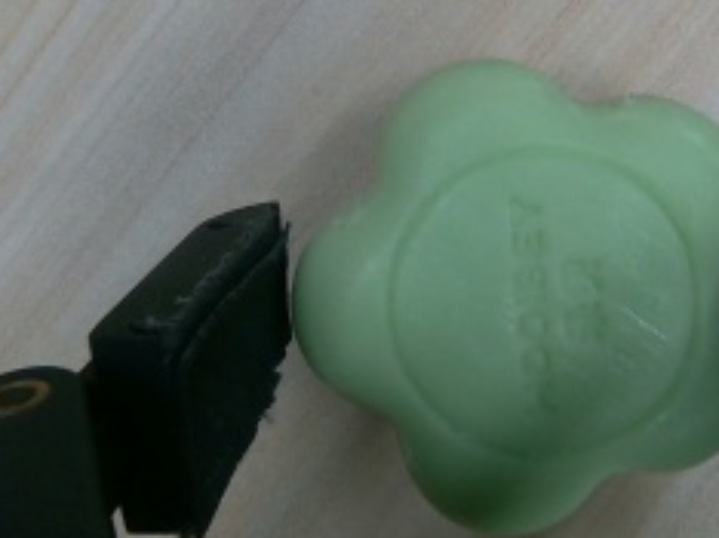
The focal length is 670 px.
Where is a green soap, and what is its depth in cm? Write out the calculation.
Location: (520, 315)
Edge pixels: (528, 72), (528, 530)
Span in pixels = 530 − 72 = 458 px
Actual span ≈ 6.0 cm
Distance from the camera = focal length × actual span / span in pixels = 670 × 6.0 / 458 = 8.8 cm
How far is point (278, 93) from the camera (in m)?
0.118
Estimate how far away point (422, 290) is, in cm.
8.3
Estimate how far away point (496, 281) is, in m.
0.083
